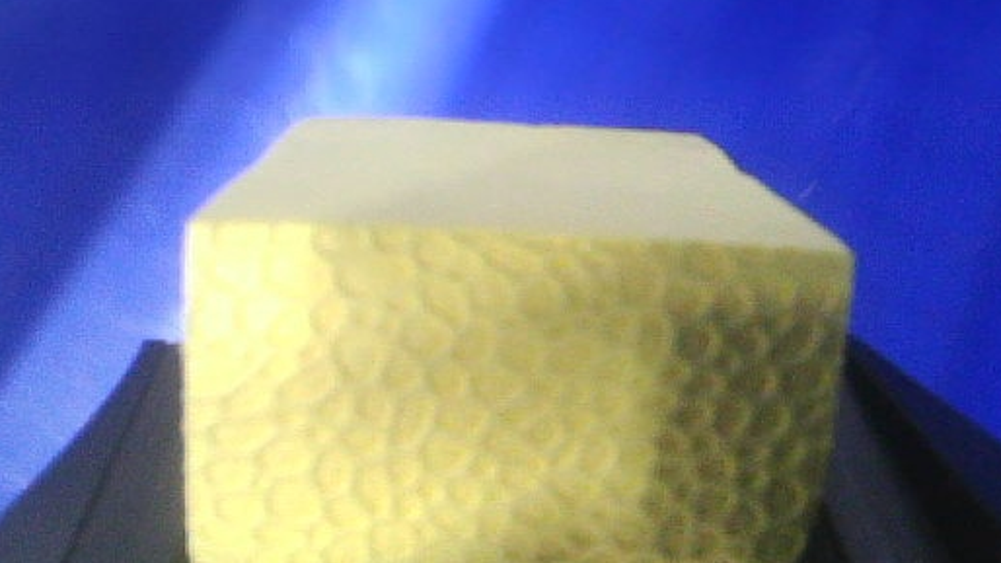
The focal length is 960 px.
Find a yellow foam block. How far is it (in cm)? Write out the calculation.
Position in the image: (511, 369)
Opposite edges: (185, 379), (836, 379)
Apparent size = 836 - 185 = 651 px
True size ≈ 5.4 cm
Distance from the camera = focal length * true size / apparent size = 960 * 5.4 / 651 = 8.0 cm
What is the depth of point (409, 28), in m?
0.344
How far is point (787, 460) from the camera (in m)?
0.083
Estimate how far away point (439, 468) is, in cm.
8.0
